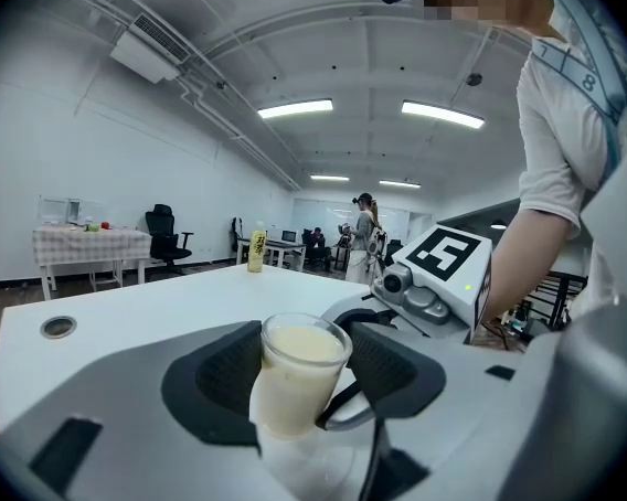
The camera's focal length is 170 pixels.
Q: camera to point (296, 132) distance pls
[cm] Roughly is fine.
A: Maybe 368 centimeters.
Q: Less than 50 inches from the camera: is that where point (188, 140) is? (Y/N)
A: N
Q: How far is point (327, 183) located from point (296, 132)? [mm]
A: Best guess: 2151 millimeters.
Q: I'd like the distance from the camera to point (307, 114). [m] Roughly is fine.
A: Roughly 2.93 meters.
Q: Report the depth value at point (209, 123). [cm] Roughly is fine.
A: Estimated at 232 centimeters.
